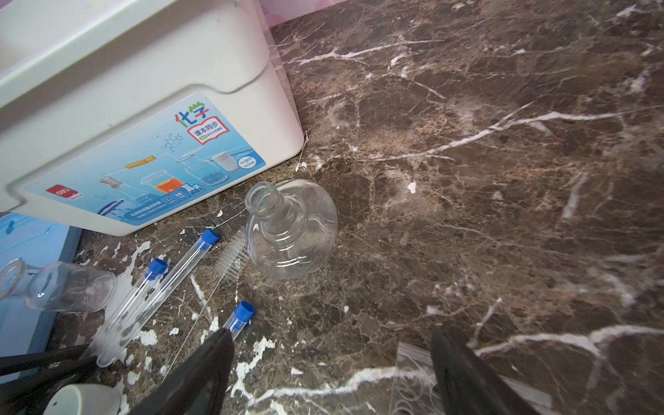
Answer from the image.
- To set a cup down right next to the white bin at column 141, row 91, which side of the image should it go on, left or right?
[A] left
[B] right
- [A]
- If I add a logo on one half, which half makes it overlap the part of the white bin at column 141, row 91, right or left?
[A] left
[B] right
- [A]
